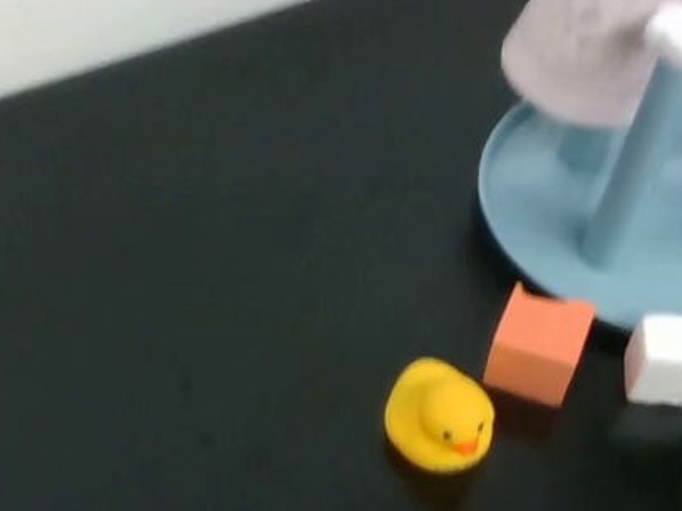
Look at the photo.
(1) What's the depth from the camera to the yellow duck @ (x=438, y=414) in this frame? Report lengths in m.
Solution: 0.444 m
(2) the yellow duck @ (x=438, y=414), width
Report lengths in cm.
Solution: 5.0 cm
